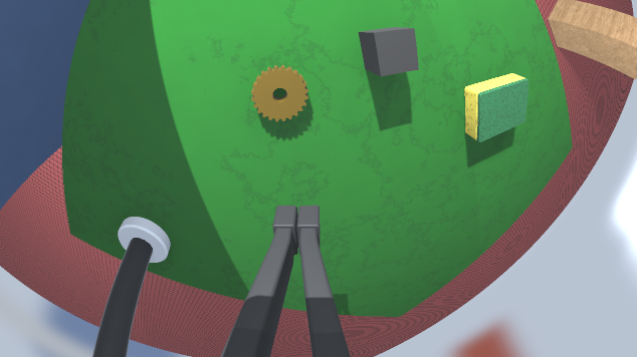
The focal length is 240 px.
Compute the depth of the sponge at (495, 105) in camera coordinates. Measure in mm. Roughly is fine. 242 mm
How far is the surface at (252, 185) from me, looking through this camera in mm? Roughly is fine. 286 mm
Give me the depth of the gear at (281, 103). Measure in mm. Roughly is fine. 220 mm
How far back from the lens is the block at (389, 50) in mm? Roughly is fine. 183 mm
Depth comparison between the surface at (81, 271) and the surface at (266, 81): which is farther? the surface at (81, 271)
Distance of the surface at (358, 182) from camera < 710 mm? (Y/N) Y
